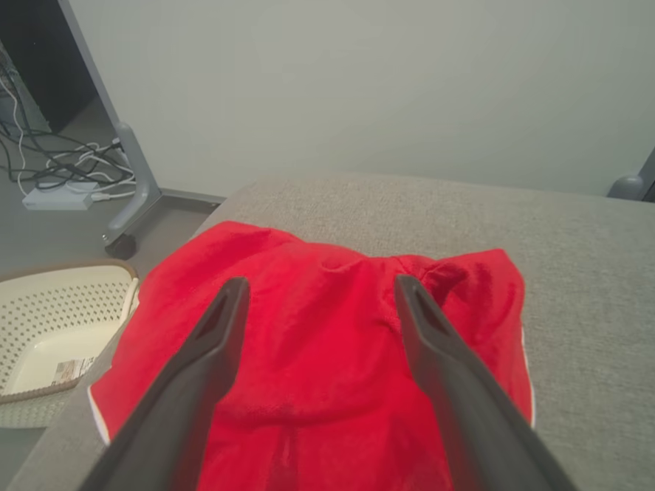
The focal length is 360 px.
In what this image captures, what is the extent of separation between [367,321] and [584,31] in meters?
0.499

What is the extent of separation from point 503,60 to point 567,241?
13.10 inches

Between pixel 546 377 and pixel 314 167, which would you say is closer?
pixel 546 377

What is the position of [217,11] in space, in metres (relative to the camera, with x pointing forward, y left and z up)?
(0.544, 0.163, 0.350)

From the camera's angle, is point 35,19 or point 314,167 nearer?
point 314,167

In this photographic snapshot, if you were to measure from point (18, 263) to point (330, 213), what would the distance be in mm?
859

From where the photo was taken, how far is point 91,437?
19.5 centimetres

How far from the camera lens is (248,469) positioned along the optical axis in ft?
0.457

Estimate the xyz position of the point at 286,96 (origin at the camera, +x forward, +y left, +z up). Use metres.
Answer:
(0.606, 0.067, 0.247)

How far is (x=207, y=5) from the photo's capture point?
21.34 inches

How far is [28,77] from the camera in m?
1.069

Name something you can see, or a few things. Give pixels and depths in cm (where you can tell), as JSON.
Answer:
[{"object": "cream perforated basket", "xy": [20, 340], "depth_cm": 63.0}, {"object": "wheeled stand leg", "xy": [130, 193]}, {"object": "garment", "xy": [314, 363], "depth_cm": 16.3}]

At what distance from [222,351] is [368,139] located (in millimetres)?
581

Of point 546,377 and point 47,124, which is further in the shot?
point 47,124

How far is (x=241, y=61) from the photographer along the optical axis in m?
0.586

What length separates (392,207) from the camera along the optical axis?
1.042ft

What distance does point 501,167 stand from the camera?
1.910 feet

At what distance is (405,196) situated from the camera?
32.9 centimetres
